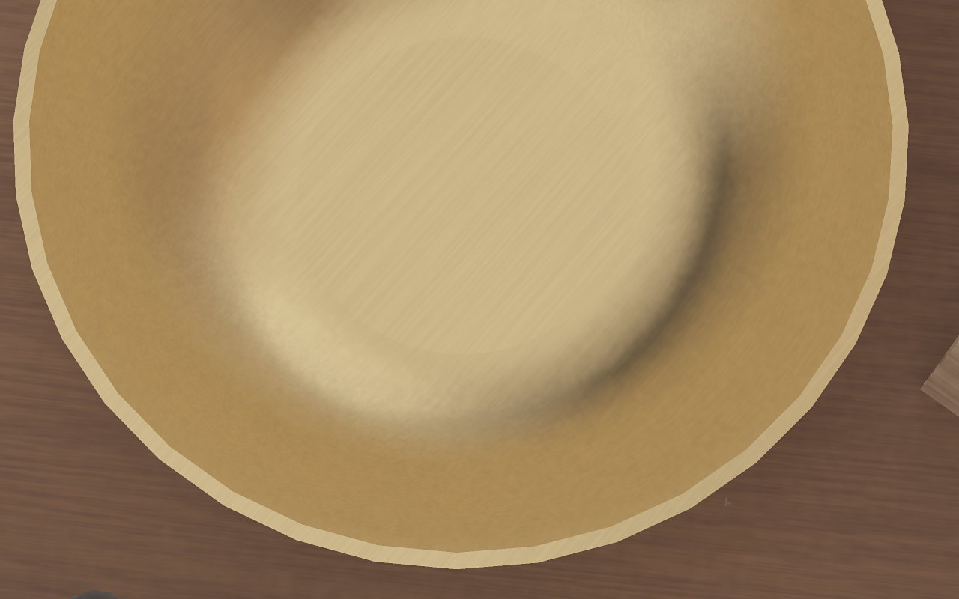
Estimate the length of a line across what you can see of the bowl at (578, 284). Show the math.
Physical size ≈ 15.6 cm
Edge pixels: (39, 284), (881, 284)
Size in pixels = 881 - 39 = 842 px
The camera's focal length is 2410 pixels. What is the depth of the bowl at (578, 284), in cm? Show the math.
Distance = focal length * physical size / size in pixels = 2410 * 15.6 / 842 = 44.7 cm
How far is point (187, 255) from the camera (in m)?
0.485
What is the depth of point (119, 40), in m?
0.480
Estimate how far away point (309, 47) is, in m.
0.505
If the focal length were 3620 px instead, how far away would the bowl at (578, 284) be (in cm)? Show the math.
Distance = focal length * physical size / size in pixels = 3620 * 15.6 / 842 = 67.1 cm
